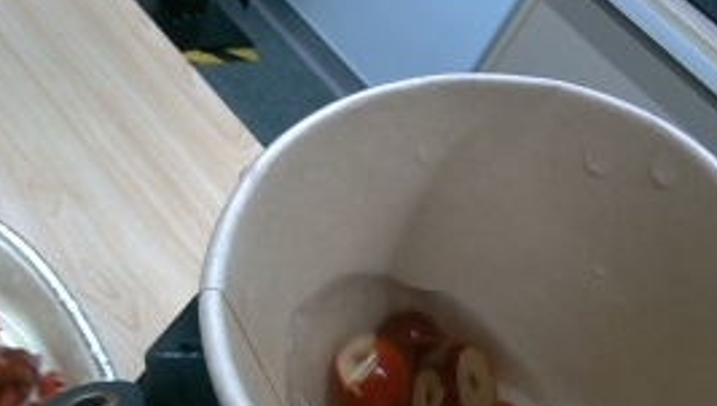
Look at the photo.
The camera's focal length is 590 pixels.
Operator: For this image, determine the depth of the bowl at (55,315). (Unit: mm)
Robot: about 229 mm
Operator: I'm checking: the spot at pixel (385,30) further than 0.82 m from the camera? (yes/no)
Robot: yes
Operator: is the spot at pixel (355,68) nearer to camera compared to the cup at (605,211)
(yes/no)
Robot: no
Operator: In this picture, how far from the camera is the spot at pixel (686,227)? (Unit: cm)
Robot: about 8.4 cm
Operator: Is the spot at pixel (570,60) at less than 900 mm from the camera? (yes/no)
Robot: no
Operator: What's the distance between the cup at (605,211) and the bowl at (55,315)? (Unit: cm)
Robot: about 20.8 cm
